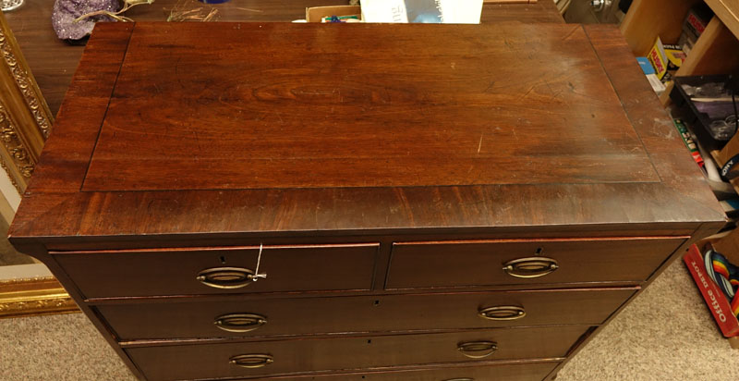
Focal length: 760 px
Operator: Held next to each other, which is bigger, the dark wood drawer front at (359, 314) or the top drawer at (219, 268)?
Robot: the dark wood drawer front
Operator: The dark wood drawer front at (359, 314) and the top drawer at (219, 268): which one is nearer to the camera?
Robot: the top drawer
